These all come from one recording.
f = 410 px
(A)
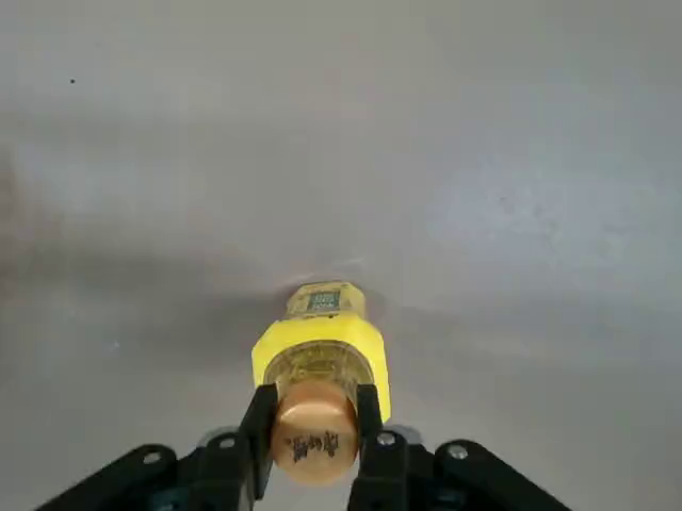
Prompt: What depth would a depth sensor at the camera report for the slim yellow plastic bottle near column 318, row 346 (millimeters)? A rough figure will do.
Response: 177

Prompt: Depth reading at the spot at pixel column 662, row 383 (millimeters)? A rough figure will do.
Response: 350

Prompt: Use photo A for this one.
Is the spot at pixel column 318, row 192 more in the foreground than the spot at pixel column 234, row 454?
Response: no

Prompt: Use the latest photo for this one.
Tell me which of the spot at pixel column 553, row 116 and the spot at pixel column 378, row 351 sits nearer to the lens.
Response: spot at pixel column 378, row 351

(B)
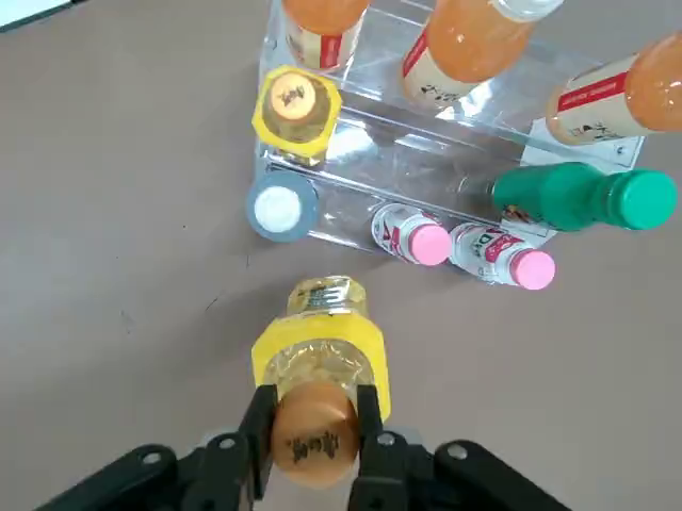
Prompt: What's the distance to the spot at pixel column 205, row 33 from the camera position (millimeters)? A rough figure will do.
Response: 530

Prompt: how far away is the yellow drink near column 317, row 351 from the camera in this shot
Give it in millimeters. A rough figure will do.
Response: 177

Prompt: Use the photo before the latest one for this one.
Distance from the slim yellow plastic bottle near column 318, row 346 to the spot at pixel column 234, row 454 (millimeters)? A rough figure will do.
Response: 76

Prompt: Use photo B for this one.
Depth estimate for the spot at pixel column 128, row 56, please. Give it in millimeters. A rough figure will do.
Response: 530

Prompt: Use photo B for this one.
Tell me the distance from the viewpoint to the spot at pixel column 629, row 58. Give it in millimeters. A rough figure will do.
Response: 294

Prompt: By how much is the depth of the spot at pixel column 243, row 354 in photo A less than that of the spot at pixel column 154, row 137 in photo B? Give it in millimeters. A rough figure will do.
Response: 202

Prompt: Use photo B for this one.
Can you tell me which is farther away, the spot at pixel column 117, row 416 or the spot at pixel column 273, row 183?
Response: spot at pixel column 117, row 416

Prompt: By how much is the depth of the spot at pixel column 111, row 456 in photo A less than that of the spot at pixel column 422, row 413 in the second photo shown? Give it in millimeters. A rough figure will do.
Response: 282

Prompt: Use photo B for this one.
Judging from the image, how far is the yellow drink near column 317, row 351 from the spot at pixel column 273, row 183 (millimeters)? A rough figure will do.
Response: 217

